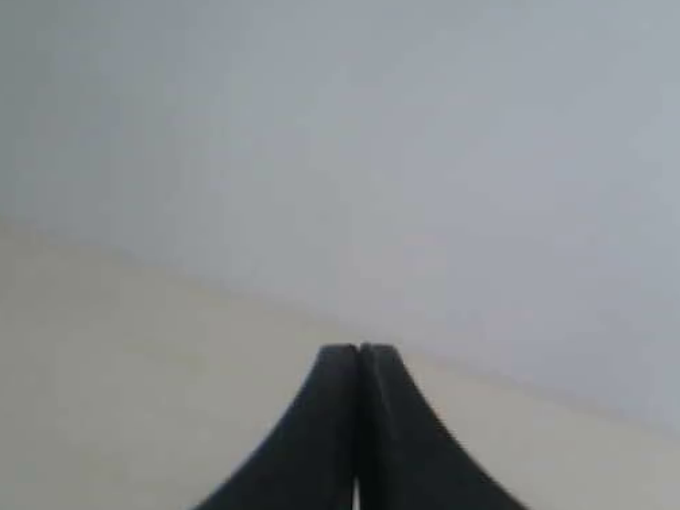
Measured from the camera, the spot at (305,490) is seventy-three millimetres away.
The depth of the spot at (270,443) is eighty-four millimetres.
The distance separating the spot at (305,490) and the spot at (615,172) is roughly six hundred fifty-four millimetres.
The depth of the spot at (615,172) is six hundred fifty-five millimetres.
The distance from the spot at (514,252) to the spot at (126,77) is four hundred twenty-four millimetres.
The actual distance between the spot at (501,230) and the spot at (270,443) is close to six hundred twenty-four millimetres.
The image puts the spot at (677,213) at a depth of six hundred seventy-one millimetres.
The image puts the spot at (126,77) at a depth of six hundred twenty-eight millimetres.
